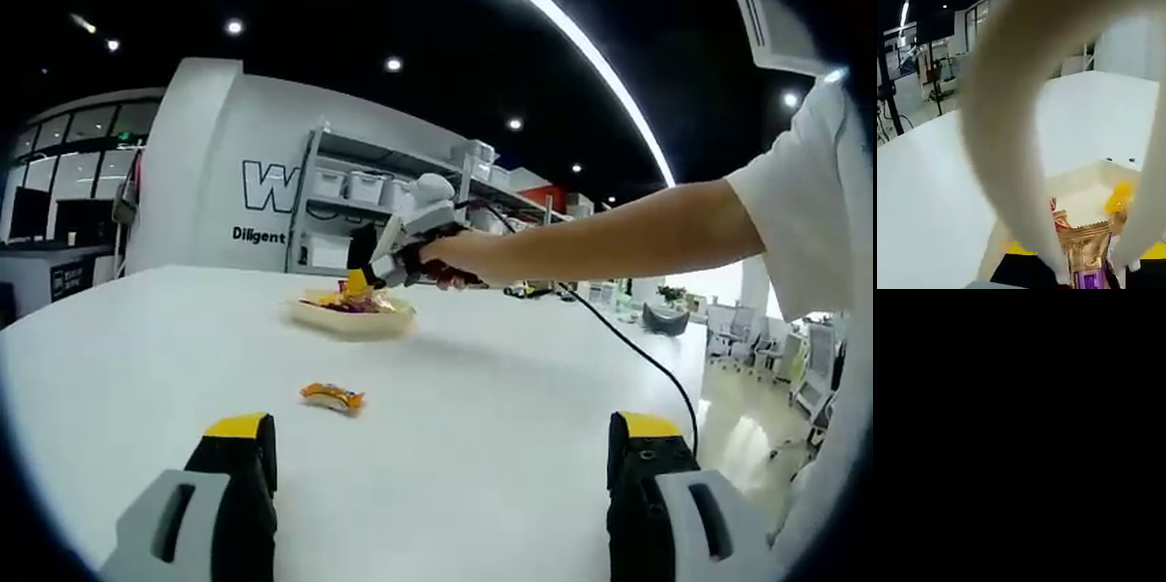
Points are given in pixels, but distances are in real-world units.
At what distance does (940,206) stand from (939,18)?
2.617 m

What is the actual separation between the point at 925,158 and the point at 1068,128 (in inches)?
11.70

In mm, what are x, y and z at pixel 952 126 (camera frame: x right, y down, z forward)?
(-180, -44, 501)

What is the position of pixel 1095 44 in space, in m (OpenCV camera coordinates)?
(0.842, -1.267, 2.206)

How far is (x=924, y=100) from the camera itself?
3953 millimetres

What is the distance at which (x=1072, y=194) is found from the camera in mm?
219

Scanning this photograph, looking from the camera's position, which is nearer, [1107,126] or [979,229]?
[979,229]

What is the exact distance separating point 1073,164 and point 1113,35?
2.335 meters

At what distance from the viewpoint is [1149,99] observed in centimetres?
49.4

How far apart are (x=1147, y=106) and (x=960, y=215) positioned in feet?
1.630

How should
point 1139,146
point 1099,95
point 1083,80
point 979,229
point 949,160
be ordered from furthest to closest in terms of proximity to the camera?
point 1083,80 > point 1099,95 > point 949,160 > point 1139,146 > point 979,229

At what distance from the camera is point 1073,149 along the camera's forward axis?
0.326m

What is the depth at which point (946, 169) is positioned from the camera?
1.108 ft

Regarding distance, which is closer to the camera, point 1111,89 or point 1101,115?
point 1101,115

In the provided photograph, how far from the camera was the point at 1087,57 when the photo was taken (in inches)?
90.96

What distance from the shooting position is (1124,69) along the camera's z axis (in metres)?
2.047

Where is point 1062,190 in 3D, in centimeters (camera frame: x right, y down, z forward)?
(4.5, 5.2, 22.3)

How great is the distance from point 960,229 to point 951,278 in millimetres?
64

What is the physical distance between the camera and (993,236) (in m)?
0.203

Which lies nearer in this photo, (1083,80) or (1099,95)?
(1099,95)

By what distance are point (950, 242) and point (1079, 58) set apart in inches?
98.14

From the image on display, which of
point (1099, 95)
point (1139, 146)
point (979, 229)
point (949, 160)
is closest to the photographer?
point (979, 229)

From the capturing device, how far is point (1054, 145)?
348mm
